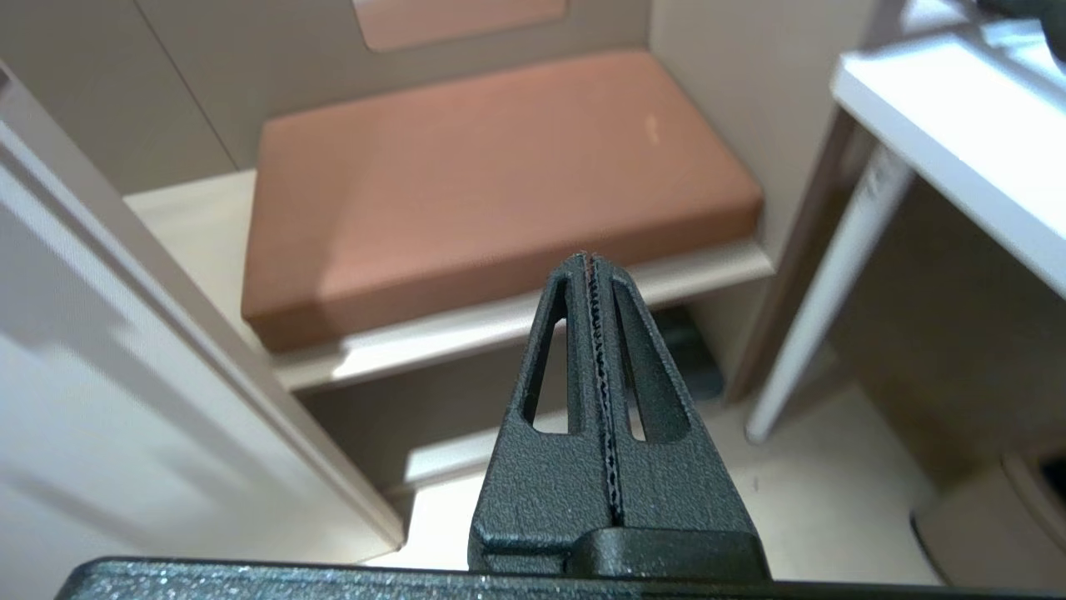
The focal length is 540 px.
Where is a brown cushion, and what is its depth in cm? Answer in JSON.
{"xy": [435, 188], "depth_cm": 75.5}
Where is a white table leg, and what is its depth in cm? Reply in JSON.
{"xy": [883, 186], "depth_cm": 55.5}
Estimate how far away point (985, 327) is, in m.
1.15
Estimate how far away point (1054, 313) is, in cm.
116.0
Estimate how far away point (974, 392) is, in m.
1.06
